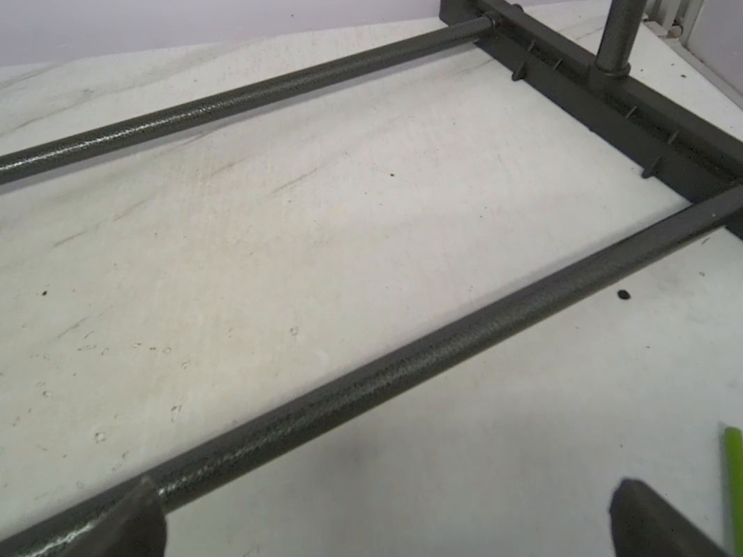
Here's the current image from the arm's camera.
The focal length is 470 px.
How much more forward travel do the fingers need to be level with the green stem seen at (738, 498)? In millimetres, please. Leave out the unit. 31
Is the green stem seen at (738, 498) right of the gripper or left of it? right
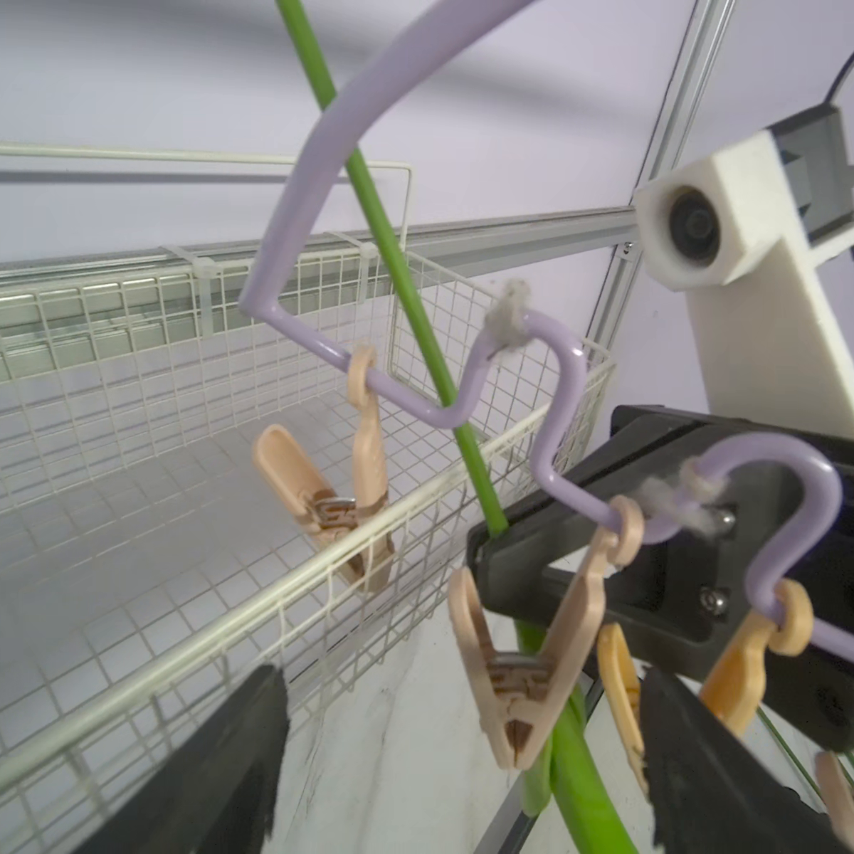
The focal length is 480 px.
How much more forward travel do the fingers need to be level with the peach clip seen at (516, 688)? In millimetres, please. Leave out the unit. 14
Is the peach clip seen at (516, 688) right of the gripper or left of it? right
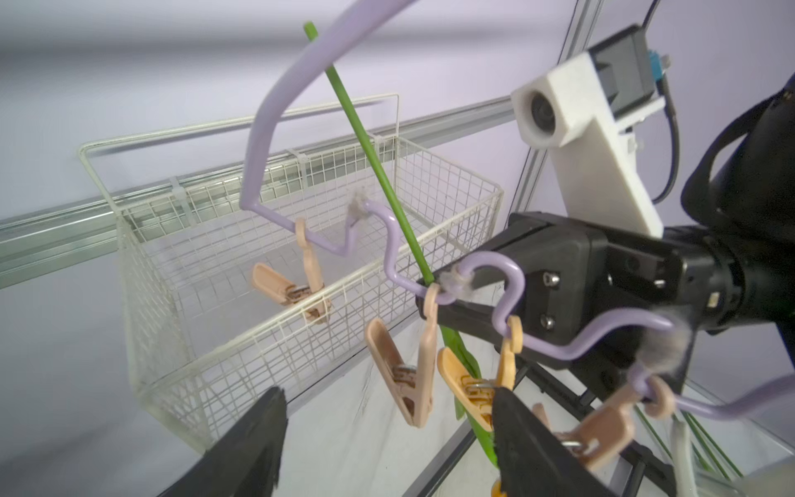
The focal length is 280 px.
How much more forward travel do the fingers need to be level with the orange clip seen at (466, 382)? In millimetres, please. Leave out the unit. 34
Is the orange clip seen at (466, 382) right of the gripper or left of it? right
